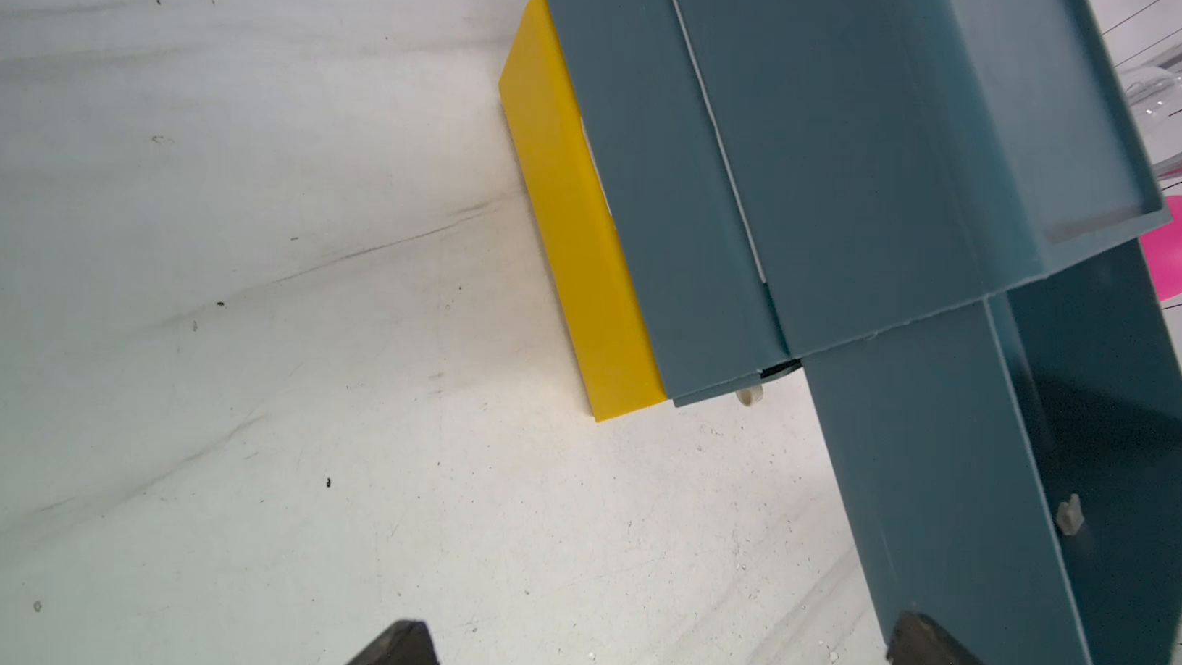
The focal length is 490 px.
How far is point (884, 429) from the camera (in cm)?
14.8
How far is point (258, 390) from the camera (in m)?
0.21
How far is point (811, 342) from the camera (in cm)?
15.6
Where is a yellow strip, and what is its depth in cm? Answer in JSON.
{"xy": [611, 341], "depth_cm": 24.6}
